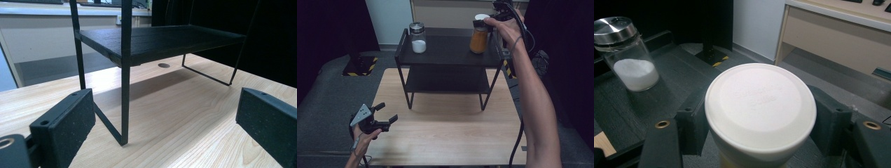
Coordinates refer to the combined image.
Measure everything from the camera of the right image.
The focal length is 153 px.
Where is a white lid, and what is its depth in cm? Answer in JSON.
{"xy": [760, 104], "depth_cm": 8.2}
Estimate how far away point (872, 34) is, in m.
1.06
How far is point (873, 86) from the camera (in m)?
1.61
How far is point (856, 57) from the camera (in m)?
1.22
